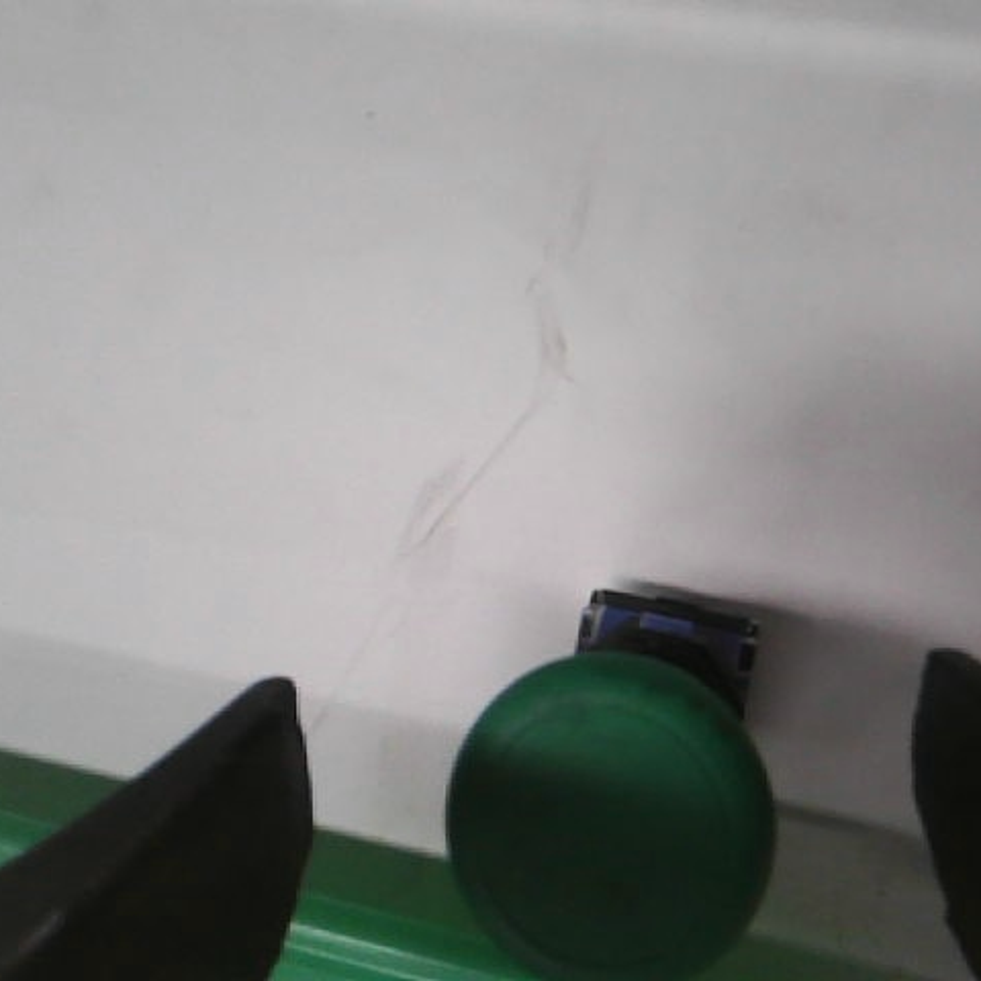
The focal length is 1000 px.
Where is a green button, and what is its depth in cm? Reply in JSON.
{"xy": [612, 808], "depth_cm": 11.6}
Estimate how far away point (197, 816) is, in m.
0.086
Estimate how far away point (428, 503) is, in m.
0.199
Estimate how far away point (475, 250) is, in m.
0.200
